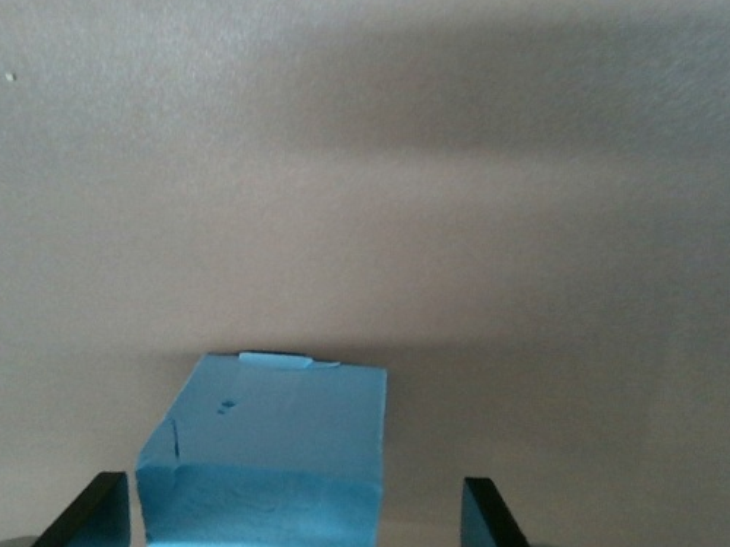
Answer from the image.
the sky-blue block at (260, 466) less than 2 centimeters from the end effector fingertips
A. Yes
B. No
B
